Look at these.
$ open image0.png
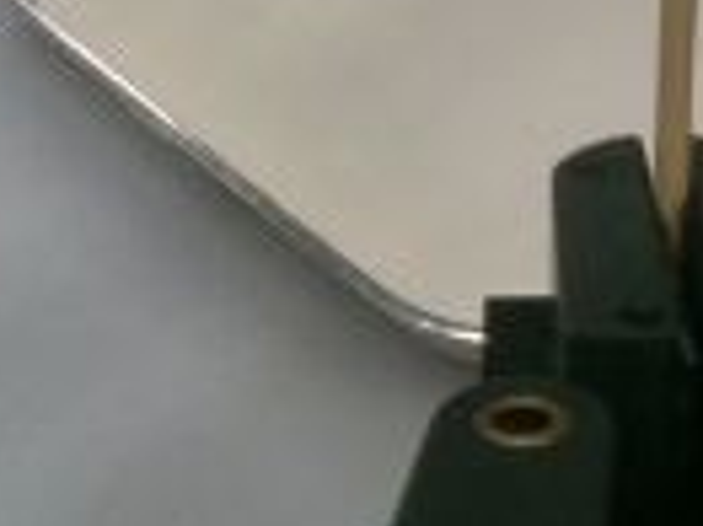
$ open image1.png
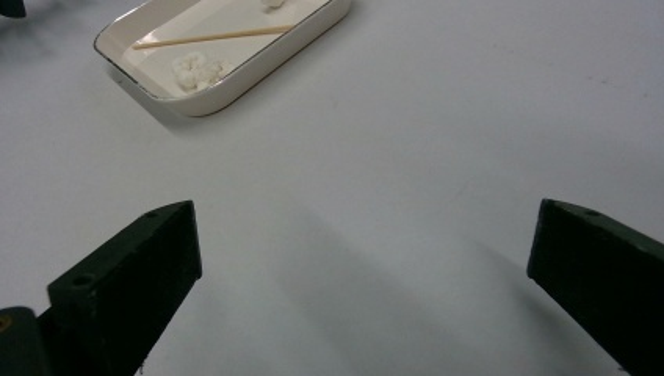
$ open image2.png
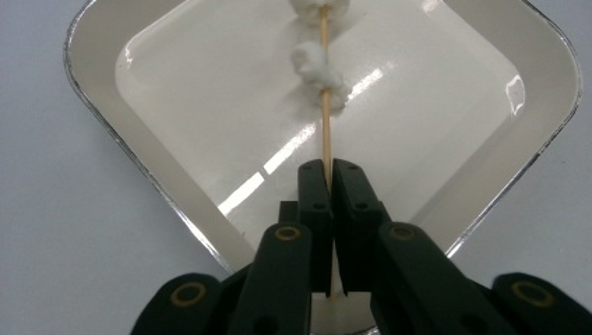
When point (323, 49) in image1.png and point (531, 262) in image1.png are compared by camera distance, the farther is point (323, 49) in image1.png.
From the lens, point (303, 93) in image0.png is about 20.0 cm away.
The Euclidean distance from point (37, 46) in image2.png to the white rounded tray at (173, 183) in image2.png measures 8.8 cm.
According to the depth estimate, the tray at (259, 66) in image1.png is 18.6 cm from the camera.
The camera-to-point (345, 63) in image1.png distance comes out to 19.0 cm.
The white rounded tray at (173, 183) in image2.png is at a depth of 10.2 cm.
